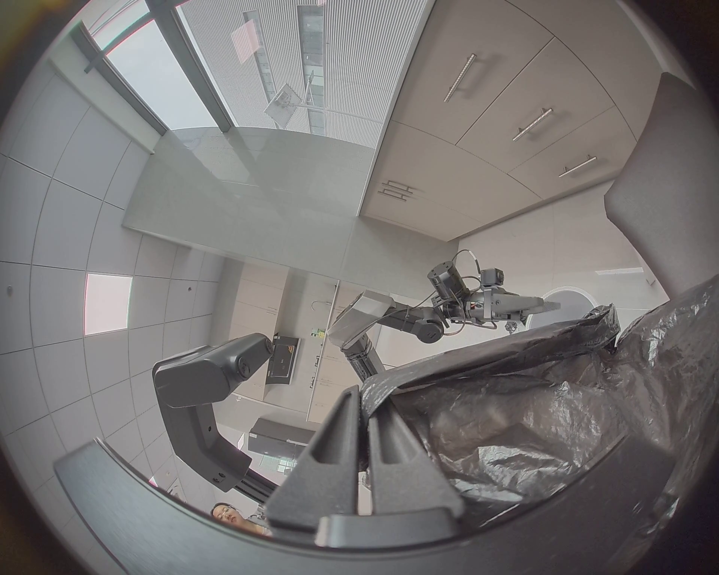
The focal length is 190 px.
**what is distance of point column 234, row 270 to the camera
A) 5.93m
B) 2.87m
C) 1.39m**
B)

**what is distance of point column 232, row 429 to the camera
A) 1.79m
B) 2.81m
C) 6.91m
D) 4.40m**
B)

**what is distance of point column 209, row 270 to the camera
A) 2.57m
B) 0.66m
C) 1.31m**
A)

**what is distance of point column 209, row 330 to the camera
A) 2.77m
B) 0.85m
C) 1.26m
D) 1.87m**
A)

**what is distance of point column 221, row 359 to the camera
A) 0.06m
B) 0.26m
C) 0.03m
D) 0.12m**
D)

